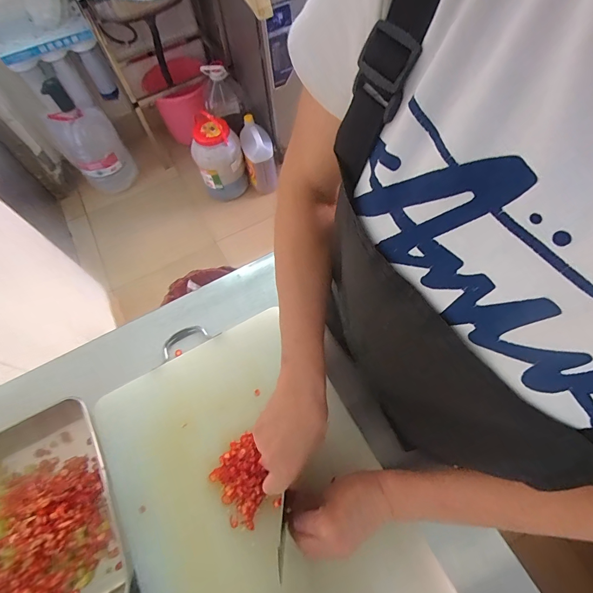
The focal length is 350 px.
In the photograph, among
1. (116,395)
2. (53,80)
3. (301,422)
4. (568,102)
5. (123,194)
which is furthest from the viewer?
(123,194)

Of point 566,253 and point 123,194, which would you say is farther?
point 123,194

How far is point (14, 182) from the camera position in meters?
1.51

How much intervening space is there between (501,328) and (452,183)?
0.07 metres

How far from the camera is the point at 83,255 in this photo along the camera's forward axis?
154.5cm

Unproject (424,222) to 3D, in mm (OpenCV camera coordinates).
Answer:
(61, -35, 165)

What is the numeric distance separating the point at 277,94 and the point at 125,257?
94.7cm

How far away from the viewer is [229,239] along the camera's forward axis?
5.235 feet

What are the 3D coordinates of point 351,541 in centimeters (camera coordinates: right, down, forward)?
(5.6, 25.0, 35.3)

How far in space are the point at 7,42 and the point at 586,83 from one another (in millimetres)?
1884

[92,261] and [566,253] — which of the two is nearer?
[566,253]

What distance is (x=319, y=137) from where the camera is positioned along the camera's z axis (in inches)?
10.90

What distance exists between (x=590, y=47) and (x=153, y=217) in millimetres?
1794

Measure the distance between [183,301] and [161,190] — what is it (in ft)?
4.58

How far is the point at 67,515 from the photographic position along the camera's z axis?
1.430ft

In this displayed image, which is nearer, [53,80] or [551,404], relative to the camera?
[551,404]

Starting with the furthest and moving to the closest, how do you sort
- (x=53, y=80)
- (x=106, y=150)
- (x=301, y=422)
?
(x=106, y=150), (x=53, y=80), (x=301, y=422)

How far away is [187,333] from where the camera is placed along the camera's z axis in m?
0.57

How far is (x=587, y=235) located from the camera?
13.0 cm

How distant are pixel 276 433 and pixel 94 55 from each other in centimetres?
178.7

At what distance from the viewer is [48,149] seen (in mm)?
1593

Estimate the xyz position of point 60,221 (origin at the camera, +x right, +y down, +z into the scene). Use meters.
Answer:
(-1.093, -0.347, 1.605)

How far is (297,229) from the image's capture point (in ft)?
1.11
